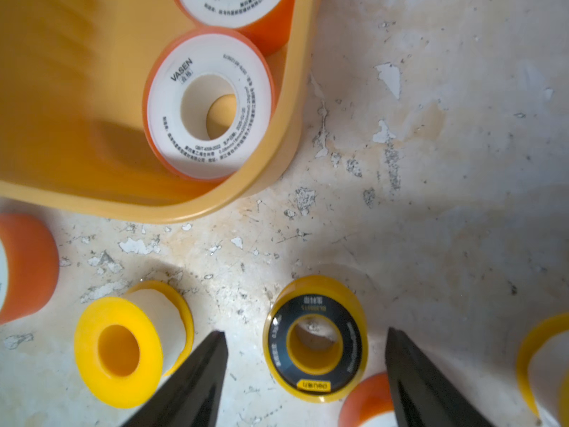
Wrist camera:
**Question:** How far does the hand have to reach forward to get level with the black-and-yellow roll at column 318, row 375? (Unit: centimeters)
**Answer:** 1.1 centimeters

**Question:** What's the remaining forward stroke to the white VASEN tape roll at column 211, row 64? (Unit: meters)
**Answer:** 0.069 meters

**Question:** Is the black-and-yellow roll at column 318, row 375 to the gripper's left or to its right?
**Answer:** right

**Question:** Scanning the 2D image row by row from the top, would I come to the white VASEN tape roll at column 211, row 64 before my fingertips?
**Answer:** yes

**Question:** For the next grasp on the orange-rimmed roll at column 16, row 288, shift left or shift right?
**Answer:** left

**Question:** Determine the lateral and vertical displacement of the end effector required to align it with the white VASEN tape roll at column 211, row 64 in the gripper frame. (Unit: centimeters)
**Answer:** left 4.2 centimeters, then up 9.4 centimeters

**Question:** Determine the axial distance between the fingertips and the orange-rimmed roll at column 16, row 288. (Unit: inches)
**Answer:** 1.8 inches

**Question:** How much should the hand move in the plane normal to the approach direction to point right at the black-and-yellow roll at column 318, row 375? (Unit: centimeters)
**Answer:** right 1.1 centimeters, then down 3.8 centimeters

